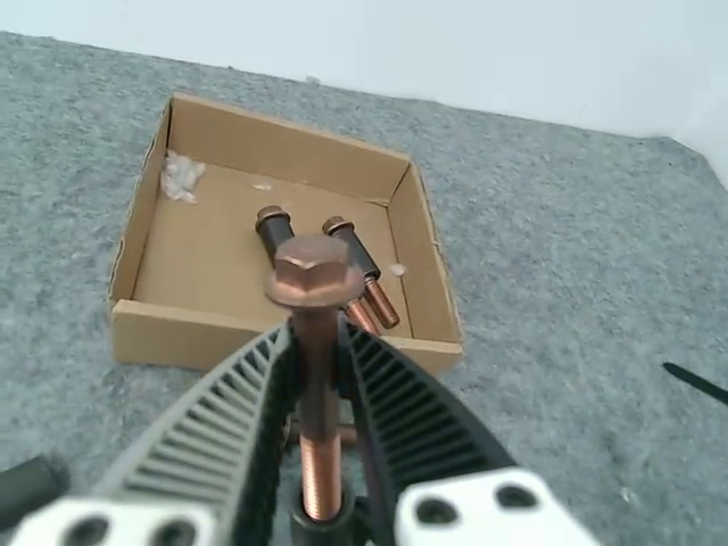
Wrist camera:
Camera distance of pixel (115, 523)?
approximately 6.8 cm
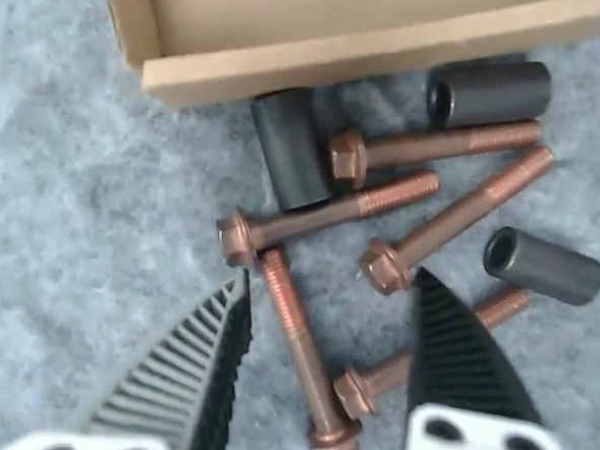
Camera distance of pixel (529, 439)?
approximately 7.3 cm
